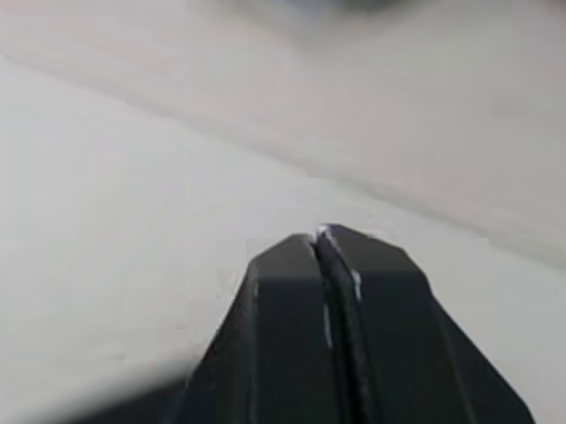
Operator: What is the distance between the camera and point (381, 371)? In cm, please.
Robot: 6.4 cm
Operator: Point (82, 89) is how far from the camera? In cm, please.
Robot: 34.0 cm
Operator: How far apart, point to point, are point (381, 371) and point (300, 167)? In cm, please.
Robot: 19.2 cm
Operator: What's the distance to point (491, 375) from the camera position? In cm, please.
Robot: 6.8 cm
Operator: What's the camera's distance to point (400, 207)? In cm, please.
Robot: 22.8 cm
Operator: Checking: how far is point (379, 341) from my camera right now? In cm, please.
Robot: 6.7 cm
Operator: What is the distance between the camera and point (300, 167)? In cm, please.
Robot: 25.5 cm
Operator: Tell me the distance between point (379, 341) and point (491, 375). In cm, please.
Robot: 1.1 cm
